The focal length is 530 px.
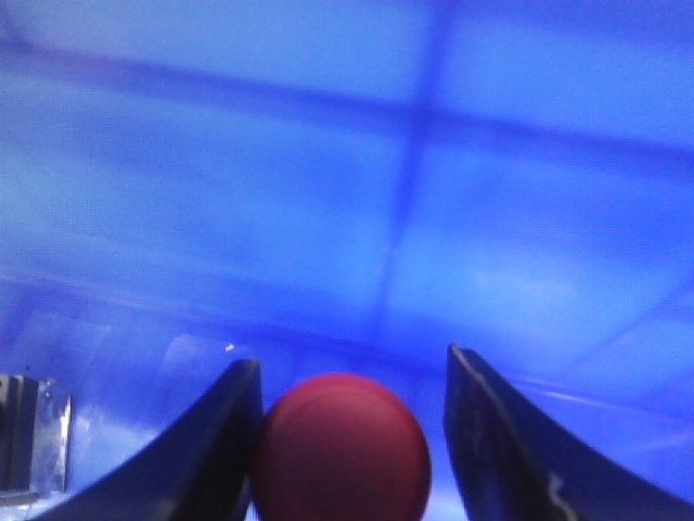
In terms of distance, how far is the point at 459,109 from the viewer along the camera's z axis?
79 millimetres

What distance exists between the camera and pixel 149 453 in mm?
78

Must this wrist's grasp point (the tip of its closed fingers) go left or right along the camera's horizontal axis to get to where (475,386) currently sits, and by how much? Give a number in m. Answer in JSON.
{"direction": "right", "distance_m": 0.024}

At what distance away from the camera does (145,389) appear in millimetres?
184

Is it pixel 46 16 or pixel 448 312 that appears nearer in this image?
pixel 46 16

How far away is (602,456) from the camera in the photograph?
74mm

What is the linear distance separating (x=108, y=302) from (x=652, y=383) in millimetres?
179

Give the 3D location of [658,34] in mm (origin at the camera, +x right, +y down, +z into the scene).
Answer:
(36, -25, 63)

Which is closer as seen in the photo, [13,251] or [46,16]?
[46,16]

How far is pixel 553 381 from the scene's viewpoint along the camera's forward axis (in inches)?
6.58

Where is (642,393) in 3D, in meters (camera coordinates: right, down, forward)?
(0.086, 0.043, 0.159)

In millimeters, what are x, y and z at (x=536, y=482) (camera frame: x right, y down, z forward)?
(27, 34, 78)

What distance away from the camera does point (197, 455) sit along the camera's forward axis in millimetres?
82

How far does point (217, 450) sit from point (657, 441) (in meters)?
0.153

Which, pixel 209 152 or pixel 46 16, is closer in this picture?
pixel 46 16

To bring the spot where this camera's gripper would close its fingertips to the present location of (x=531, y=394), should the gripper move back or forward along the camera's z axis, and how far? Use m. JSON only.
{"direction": "back", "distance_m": 0.025}

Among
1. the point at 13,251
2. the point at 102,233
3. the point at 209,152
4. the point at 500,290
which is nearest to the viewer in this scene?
the point at 209,152

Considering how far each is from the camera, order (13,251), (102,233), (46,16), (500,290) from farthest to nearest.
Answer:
(13,251), (102,233), (500,290), (46,16)

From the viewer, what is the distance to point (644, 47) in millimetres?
65

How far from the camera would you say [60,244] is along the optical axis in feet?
0.527

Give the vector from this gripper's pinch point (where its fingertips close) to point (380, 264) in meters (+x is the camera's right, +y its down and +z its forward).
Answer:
(0.006, -0.028, 0.009)

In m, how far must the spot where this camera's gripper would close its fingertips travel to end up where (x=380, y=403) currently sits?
0.022

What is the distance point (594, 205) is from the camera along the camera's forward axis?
0.092 metres

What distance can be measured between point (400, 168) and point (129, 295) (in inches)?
5.25

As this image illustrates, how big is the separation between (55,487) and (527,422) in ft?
0.509

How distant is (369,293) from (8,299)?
0.142 metres

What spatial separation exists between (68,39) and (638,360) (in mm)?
146
